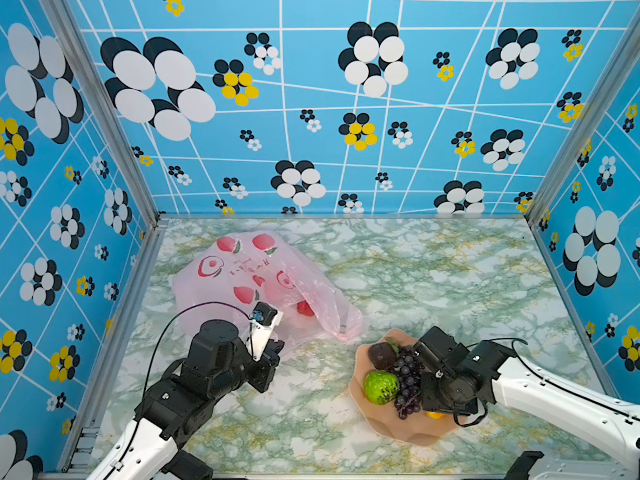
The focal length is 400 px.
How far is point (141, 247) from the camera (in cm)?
121.9
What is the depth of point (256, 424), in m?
0.845
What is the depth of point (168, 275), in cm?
109.7
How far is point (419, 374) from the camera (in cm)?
86.3
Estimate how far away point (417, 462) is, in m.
0.797
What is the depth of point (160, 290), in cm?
106.1
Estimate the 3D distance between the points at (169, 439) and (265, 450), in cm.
35.9
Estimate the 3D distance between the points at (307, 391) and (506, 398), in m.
0.456
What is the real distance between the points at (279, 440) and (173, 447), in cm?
35.4
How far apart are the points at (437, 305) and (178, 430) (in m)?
0.721
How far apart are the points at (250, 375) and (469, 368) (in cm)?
34.6
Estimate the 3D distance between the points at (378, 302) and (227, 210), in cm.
55.9
